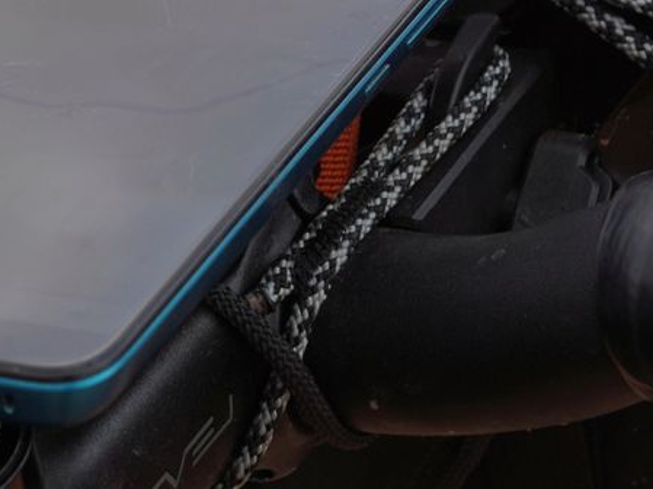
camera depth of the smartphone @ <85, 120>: 55 cm
